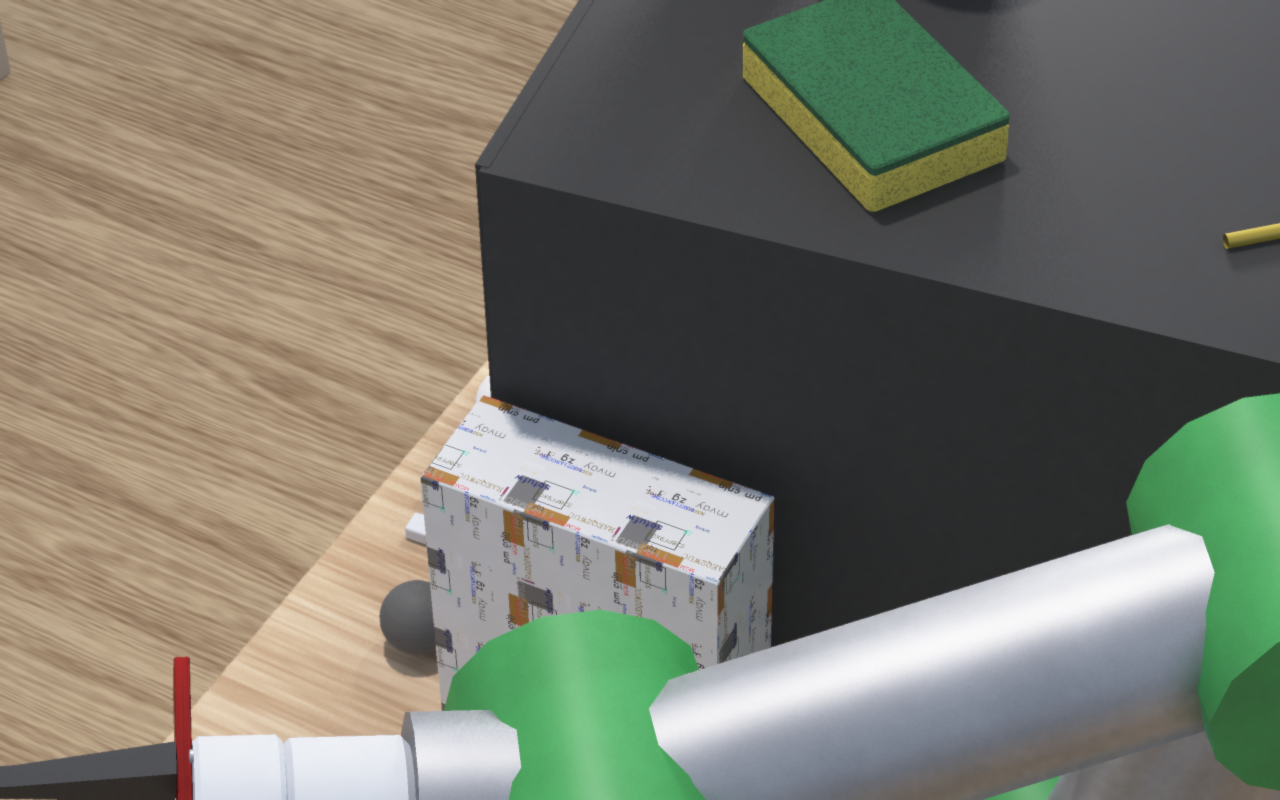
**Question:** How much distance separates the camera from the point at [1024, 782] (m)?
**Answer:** Approximately 1.15 m.

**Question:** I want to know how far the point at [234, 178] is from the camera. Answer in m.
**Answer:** Depth: 3.22 m.

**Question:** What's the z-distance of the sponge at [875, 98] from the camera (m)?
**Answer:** That's 1.41 m.

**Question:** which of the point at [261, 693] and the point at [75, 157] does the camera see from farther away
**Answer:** The point at [75, 157] is farther.

